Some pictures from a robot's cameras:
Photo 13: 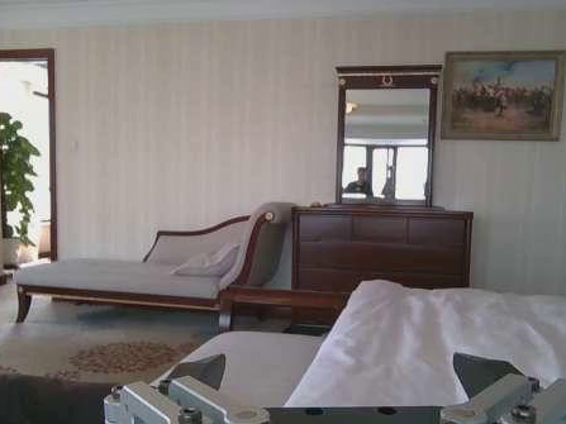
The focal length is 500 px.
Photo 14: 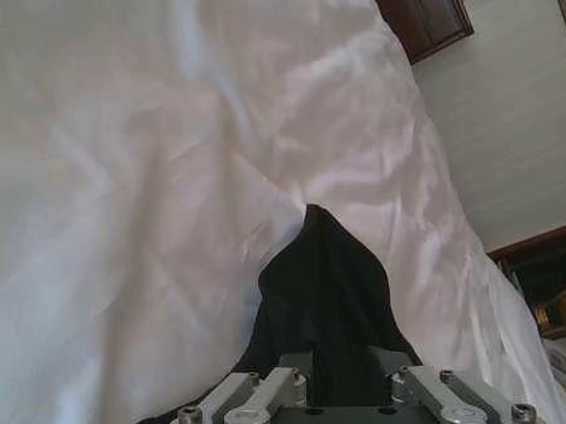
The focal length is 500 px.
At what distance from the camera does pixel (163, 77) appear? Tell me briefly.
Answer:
Approximately 0.30 metres.
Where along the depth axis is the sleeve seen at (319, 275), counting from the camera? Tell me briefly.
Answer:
Approximately 0.33 metres.
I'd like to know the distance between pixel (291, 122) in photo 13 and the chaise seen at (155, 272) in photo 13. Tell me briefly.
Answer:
~1.46 metres
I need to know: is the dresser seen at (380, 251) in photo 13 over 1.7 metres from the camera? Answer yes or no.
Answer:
Yes.
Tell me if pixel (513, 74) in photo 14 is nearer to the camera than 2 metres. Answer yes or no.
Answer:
No.
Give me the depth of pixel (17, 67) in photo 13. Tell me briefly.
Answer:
About 4.40 metres.
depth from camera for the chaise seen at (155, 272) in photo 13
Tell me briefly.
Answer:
It's roughly 3.40 metres from the lens.
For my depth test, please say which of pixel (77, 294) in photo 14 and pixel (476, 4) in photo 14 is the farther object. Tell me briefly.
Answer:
Pixel (476, 4) in photo 14 lies farther out.
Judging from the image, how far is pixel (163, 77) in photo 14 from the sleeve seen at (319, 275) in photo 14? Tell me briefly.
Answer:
I'd say 0.15 metres.
